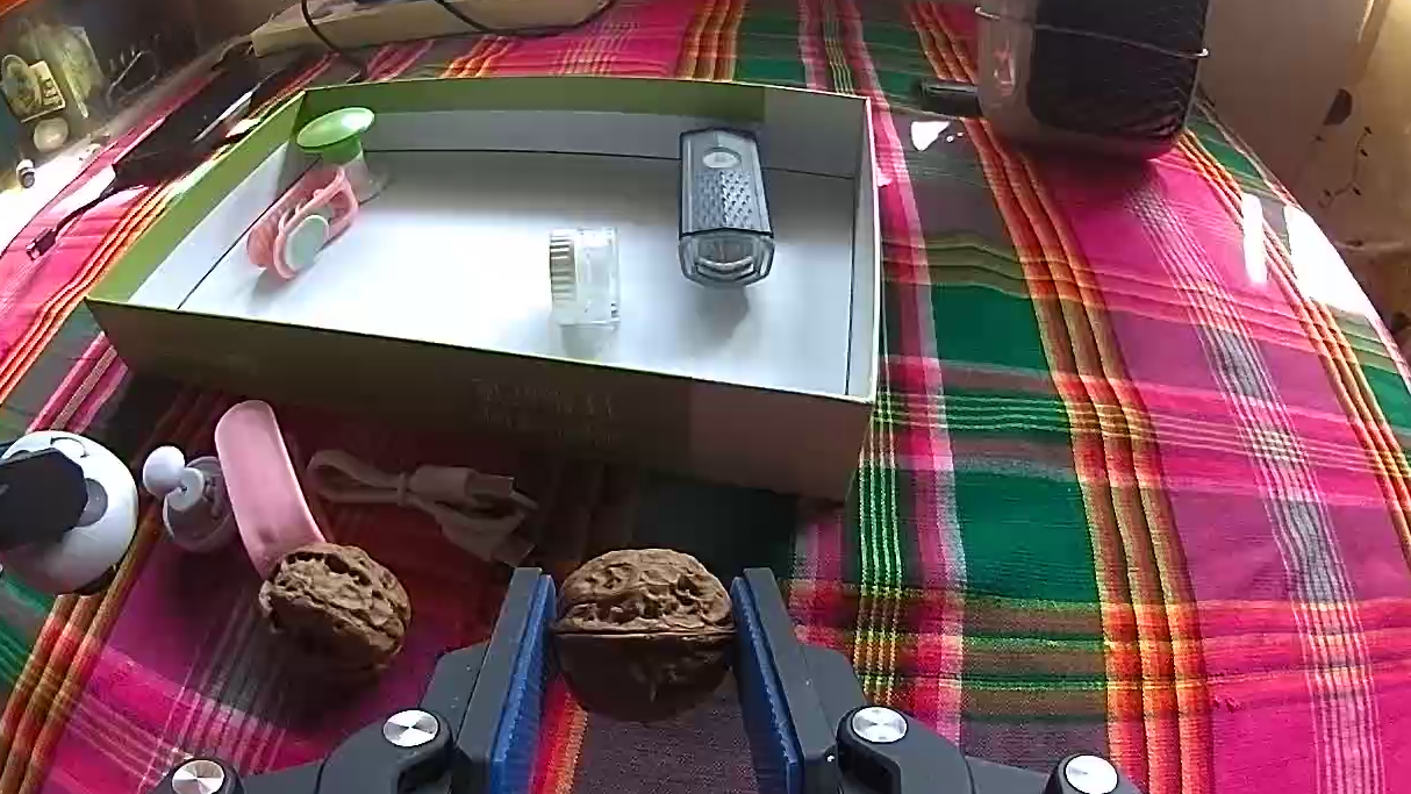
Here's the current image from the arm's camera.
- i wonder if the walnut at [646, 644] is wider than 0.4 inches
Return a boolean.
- True
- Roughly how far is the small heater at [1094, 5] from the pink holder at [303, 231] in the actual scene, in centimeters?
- 32.3 centimeters.
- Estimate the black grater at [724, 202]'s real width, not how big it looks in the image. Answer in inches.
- 1.0 inches.
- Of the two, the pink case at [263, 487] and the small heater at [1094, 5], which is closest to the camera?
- The pink case.
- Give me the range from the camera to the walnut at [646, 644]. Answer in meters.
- 0.104 meters.
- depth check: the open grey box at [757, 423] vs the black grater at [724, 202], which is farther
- The black grater.
